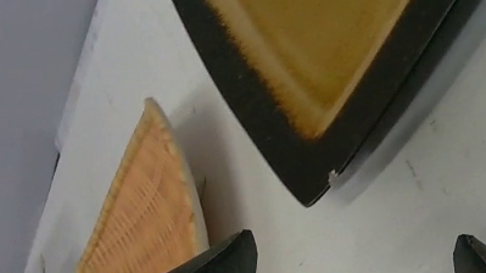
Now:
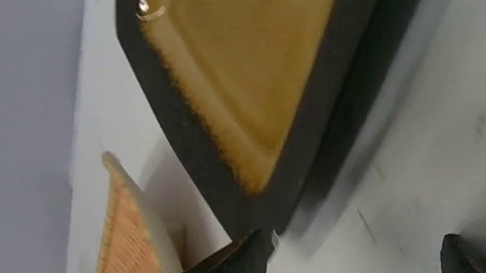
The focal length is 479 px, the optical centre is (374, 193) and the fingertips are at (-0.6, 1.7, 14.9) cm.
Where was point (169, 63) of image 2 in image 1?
[226, 22]
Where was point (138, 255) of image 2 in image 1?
[145, 208]
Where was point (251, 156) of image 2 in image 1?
[307, 108]
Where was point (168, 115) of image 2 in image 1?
[222, 68]
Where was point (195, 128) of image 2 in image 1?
[251, 81]
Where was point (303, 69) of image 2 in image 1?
[374, 34]
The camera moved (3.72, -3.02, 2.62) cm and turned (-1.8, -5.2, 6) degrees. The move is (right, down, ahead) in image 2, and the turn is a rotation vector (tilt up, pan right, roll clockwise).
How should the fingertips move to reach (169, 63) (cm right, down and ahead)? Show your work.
Match in image 1: (226, 22)
Lens distortion: small
Corrected for the turn = (226, 22) rotated by (1.8, 5.2, -6) degrees = (254, 23)
Shift in x = 254 − 169 = 85 px
Pixels from centre = 254 − 374 = -120 px
Depth = (focal length × move right − pixels from centre × move ahead) ÷ shift = (479 × 3.72 − (-120) × 2.62) ÷ 85 = (1781.88 − (-314.4)) ÷ 85 = 2096.28 ÷ 85 = 24.7 cm
Right of the camera = (x − centre x) × depth ÷ focal length = (169 − 374) × 24.7 ÷ 479 = -10.6 cm
Down from the camera = (y − centre y) × depth ÷ focal length = (63 − 193) × 24.7 ÷ 479 = -6.7 cm
Offset = (right, down, depth) − fingertips = (-10.6, -6.7, 24.7) − (-0.6, 1.7, 14.9) = (-10.0, -8.4, 9.8) cm
Between the fingers? no
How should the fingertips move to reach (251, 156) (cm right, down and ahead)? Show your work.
Match in image 1: (307, 108)
Lens distortion: small
Corrected for the turn = (307, 108) rotated by (1.8, 5.2, -6) degrees = (341, 98)
Shift in x = 341 − 251 = 90 px
Pixels from centre = 341 − 374 = -33 px
Depth = (focal length × move right − pixels from centre × move ahead) ÷ shift = (479 × 3.72 − (-33) × 2.62) ÷ 90 = (1781.88 − (-86.46)) ÷ 90 = 1868.34 ÷ 90 = 20.8 cm
Right of the camera = (x − centre x) × depth ÷ focal length = (251 − 374) × 20.8 ÷ 479 = -5.3 cm
Down from the camera = (y − centre y) × depth ÷ focal length = (156 − 193) × 20.8 ÷ 479 = -1.6 cm
Offset = (right, down, depth) − fingertips = (-5.3, -1.6, 20.8) − (-0.6, 1.7, 14.9) = (-4.7, -3.3, 5.9) cm
Between the fingers? no
